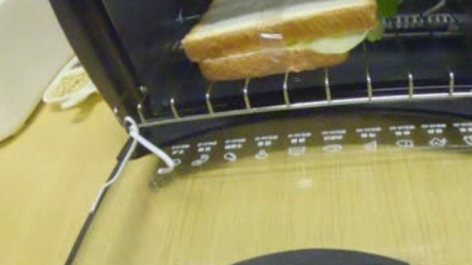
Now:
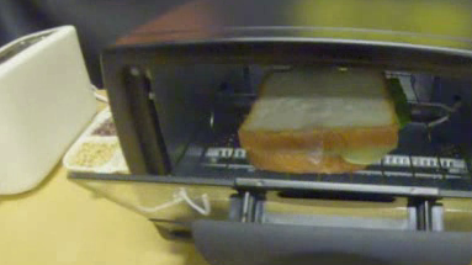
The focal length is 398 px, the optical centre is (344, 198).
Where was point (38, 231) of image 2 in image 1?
[21, 174]
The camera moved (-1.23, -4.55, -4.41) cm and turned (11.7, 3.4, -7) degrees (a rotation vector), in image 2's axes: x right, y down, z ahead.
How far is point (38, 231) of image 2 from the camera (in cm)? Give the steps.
In image 1: (21, 174)
Lens distortion: too large to triangulate
Estimated depth ≈ 30.9 cm
